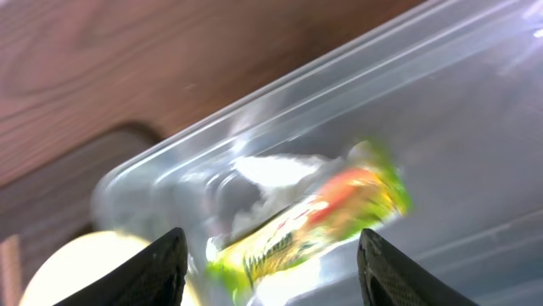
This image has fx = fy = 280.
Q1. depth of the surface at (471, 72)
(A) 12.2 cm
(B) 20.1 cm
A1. B

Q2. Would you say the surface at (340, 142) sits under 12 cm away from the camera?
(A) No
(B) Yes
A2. A

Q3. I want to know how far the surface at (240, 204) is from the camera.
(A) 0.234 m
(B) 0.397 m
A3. A

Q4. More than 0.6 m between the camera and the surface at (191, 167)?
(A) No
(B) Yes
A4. A

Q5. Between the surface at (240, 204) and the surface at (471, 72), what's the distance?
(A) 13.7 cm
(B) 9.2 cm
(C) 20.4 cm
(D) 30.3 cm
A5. C

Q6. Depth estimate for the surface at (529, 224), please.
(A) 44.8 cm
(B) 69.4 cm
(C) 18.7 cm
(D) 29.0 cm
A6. C

